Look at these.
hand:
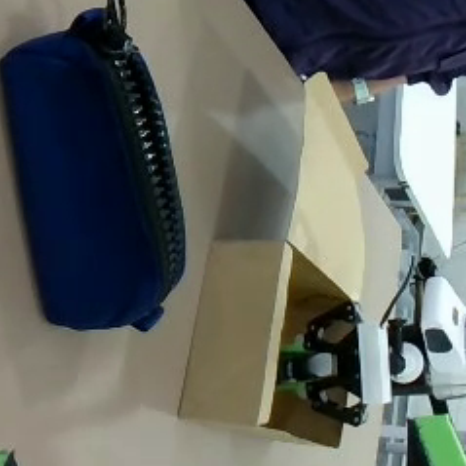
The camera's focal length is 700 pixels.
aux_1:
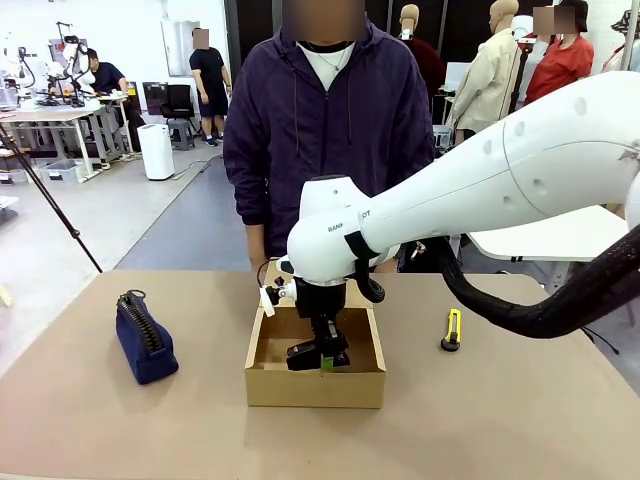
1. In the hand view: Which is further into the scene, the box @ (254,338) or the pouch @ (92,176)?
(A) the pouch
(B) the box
B
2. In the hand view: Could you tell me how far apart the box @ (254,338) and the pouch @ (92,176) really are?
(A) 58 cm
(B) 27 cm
B
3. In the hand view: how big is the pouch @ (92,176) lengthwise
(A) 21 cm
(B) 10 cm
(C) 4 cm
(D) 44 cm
A
